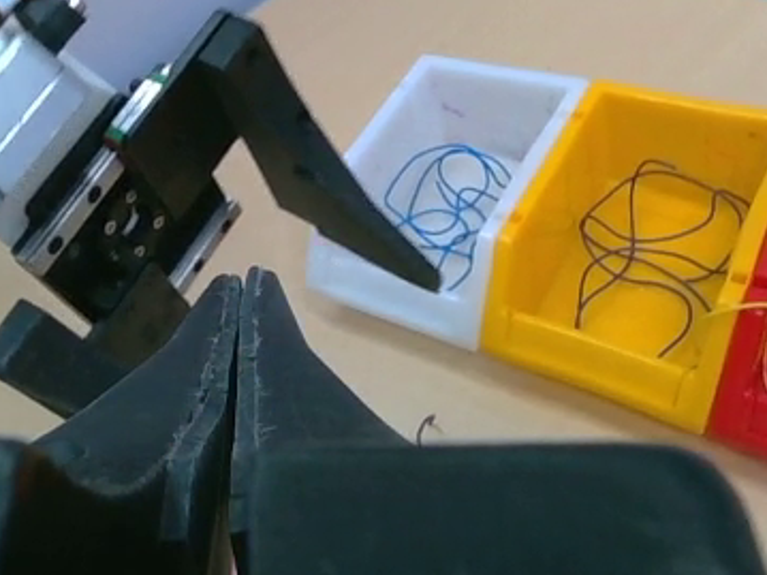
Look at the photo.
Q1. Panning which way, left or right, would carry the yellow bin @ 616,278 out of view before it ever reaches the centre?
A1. left

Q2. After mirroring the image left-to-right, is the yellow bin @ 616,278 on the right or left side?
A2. left

